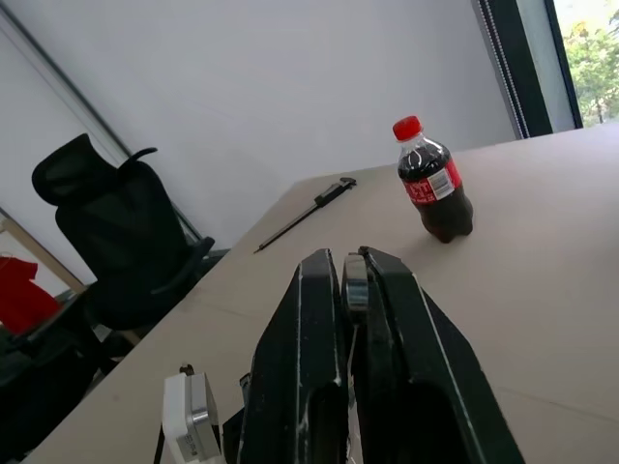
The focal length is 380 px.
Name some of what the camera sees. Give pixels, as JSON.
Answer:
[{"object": "black office chair", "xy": [121, 231]}]

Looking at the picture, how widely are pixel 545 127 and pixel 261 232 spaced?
61.0 centimetres

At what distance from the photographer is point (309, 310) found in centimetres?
7.0

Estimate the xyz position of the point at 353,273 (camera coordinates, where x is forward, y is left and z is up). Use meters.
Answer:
(0.075, -0.010, -0.008)

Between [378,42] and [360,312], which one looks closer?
[360,312]

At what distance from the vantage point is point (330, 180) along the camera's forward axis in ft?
2.670

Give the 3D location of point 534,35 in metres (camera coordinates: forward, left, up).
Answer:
(0.721, -0.441, 0.378)

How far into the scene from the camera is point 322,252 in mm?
92

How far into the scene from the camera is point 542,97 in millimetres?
716

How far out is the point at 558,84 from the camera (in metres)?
0.797

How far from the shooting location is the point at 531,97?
725 mm

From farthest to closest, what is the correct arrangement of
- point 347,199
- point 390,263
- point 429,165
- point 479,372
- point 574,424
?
point 347,199 → point 429,165 → point 574,424 → point 390,263 → point 479,372

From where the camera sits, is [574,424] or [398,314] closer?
[398,314]

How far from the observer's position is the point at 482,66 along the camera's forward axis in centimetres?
74.3

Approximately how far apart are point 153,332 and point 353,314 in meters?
0.735

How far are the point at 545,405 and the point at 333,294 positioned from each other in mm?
270

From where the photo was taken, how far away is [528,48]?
2.263 ft

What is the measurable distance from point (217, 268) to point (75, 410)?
34.4 centimetres
